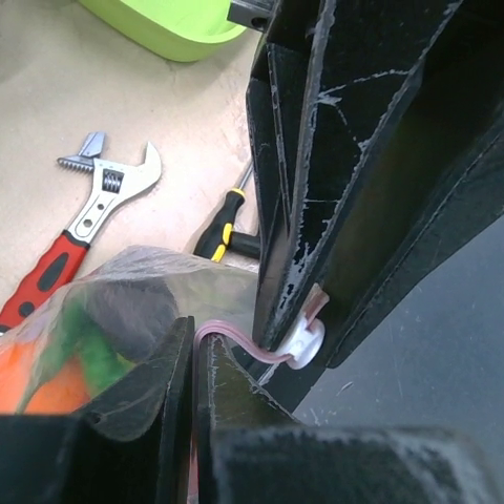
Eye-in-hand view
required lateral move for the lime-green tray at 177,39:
left
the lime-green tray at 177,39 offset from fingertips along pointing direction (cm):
37
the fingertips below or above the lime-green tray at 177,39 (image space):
below
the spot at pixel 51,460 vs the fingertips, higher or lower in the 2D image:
lower
